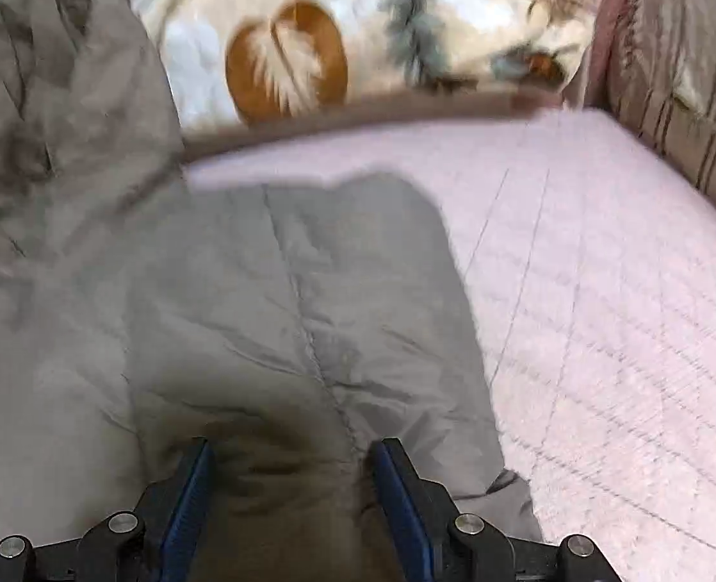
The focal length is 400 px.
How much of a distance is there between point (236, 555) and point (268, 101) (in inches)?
13.23

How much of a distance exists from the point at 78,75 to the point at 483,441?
32.8 centimetres

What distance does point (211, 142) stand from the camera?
0.34 m

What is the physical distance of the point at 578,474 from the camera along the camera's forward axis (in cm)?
14.6

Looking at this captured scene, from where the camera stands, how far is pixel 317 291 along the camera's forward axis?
0.490ft

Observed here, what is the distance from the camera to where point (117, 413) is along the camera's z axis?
0.13 metres

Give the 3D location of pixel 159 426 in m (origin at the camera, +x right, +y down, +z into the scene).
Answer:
(-0.071, 0.048, 0.123)

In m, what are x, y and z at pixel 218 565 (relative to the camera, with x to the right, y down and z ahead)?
(-0.040, 0.083, 0.093)

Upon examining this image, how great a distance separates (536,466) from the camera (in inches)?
5.96

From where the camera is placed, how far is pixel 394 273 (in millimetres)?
151

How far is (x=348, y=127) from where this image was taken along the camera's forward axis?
352mm

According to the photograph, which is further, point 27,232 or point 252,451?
point 27,232

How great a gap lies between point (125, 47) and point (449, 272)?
0.27 meters

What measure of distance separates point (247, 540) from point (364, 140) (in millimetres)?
331

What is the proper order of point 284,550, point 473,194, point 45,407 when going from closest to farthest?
point 284,550
point 45,407
point 473,194

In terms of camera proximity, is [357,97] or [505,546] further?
[357,97]

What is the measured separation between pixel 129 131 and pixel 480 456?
28.1 centimetres

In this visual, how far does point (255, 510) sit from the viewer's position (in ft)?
0.34

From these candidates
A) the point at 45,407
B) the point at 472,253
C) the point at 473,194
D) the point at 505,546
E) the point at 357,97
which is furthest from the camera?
the point at 357,97

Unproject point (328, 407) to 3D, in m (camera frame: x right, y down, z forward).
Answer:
(-0.009, 0.038, 0.125)

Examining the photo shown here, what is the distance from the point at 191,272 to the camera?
0.17 meters

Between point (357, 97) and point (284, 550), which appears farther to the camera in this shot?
point (357, 97)

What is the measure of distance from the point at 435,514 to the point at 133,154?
27.2 cm
